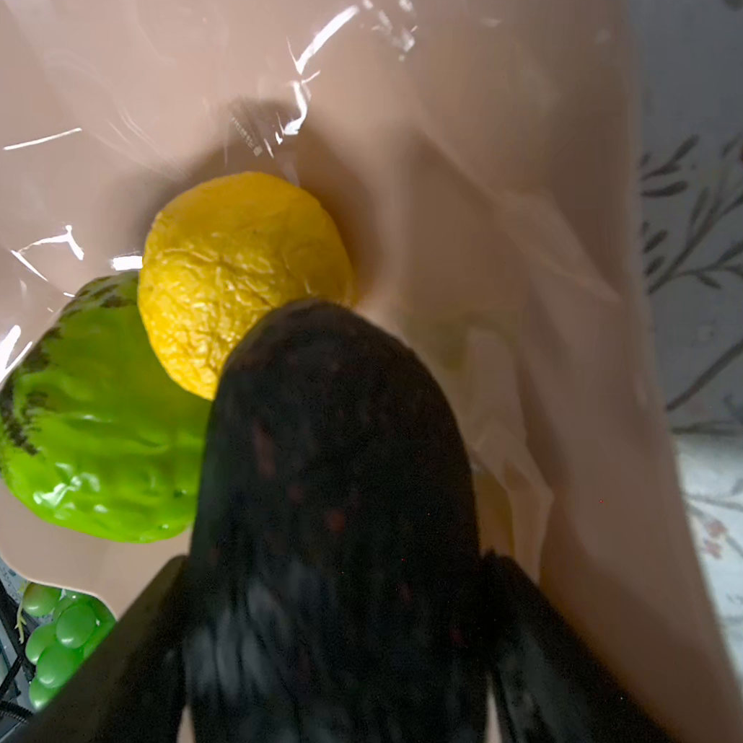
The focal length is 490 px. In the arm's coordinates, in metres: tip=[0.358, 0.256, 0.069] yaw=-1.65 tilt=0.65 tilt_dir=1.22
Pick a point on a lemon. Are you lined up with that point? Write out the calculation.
Lemon: pixel (244, 244)
Spot straight below the gripper: (456, 444)
Offset right in the image: about -0.034 m
Offset up in the image: about 0.057 m
Image right, in the arm's axes = (cos(yaw), sin(yaw)) = (cos(-1.65), sin(-1.65)) = (-0.079, -0.997)
Image up, in the arm's axes = (-sin(yaw), cos(yaw)) = (0.997, -0.079)
Move = offset right * image right + offset up * image up = -0.034 * (-0.079, -0.997) + 0.057 * (0.997, -0.079) = (0.060, 0.029) m
Goal = tip + move = (0.358, 0.256) + (0.060, 0.029) = (0.418, 0.285) m
Distance to move = sqrt(0.060^2 + 0.029^2) = 0.067 m
Lined up (within 0.02 m)? 0.067 >= 0.02, so no
